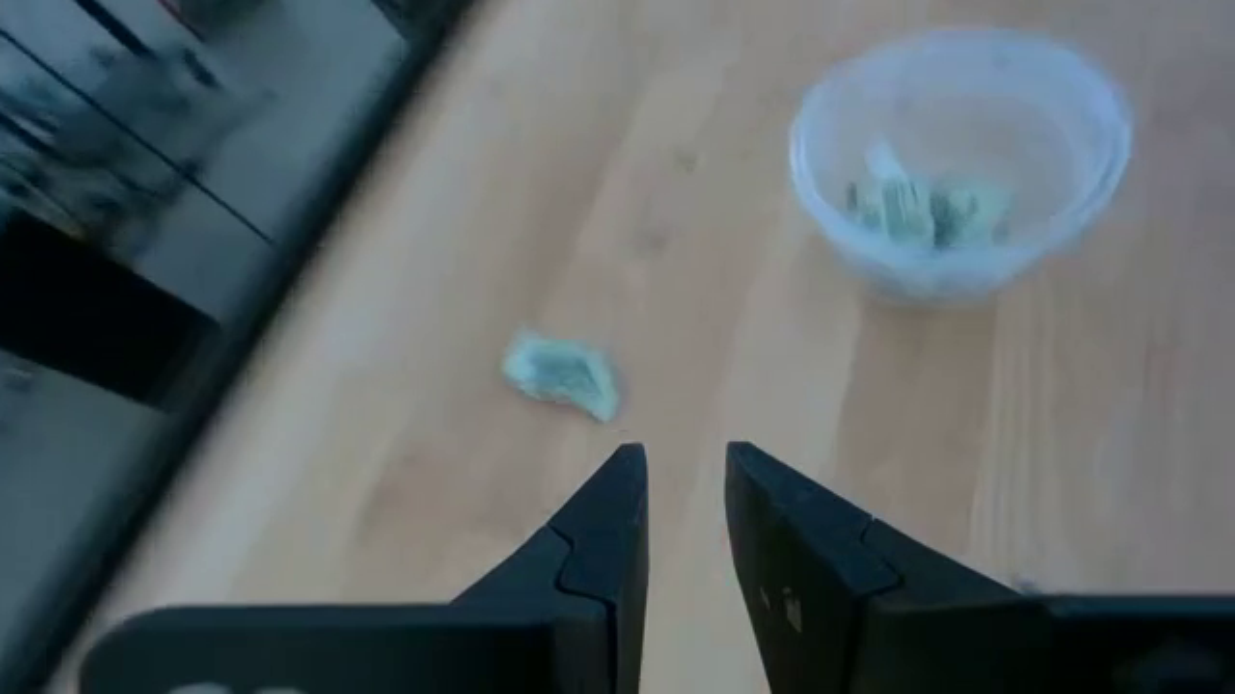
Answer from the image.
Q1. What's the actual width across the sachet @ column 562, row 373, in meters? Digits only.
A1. 0.03

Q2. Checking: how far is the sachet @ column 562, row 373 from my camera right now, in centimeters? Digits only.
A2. 28

